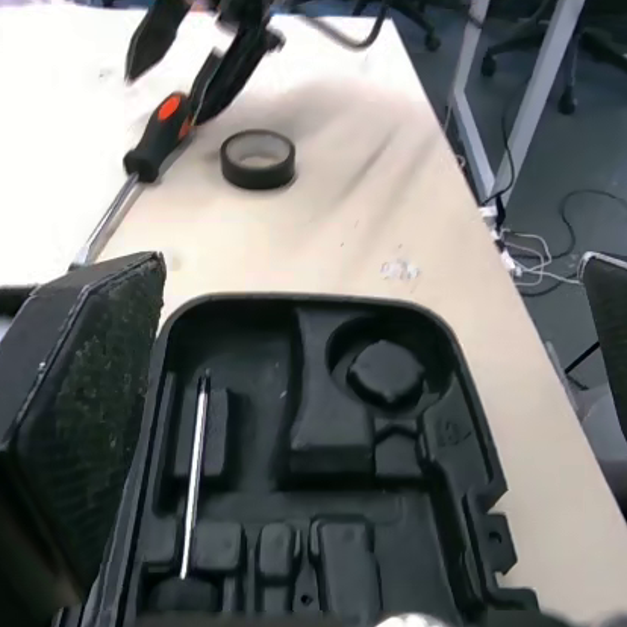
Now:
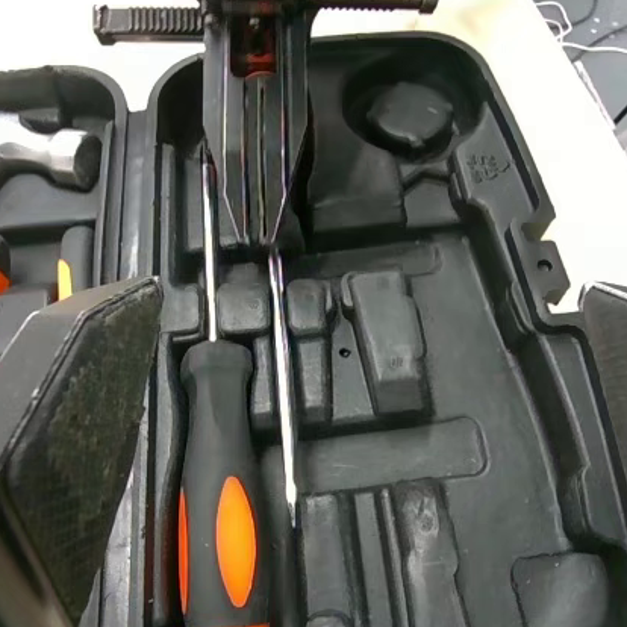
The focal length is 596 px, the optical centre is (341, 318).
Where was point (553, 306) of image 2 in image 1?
[501, 578]
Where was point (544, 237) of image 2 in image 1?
[496, 508]
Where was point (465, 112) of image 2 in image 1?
[435, 377]
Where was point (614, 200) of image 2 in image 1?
[564, 473]
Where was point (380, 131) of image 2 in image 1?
[360, 383]
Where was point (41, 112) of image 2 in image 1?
hidden
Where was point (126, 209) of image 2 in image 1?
hidden
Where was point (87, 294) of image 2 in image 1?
on the gripper
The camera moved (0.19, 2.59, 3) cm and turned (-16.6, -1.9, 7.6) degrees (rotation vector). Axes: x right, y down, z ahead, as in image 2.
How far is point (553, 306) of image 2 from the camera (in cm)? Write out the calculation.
In image 1: (501, 578)
Lens distortion: small
Corrected for the turn = (501, 578) rotated by (16.6, 1.9, -7.6) degrees = (530, 370)
Disparity in y = 370 - 306 = 64 px
Pixels from centre = 370 - 318 = 52 px
Depth = (focal length * move down - pixels from centre * move ahead) / disparity = (596 * 2.59 - 52 * 3) / 64 = (1543.64 - 156) / 64 = 1387.64 / 64 = 21.7 cm
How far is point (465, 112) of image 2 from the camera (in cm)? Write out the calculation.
In image 1: (435, 377)
Lens distortion: small
Corrected for the turn = (435, 377) rotated by (16.6, 1.9, -7.6) degrees = (453, 188)
Disparity in y = 188 - 112 = 76 px
Pixels from centre = 188 - 318 = -130 px
Depth = (focal length * move down - pixels from centre * move ahead) / disparity = (596 * 2.59 - (-130) * 3) / 76 = (1543.64 - (-390)) / 76 = 1933.64 / 76 = 25.4 cm
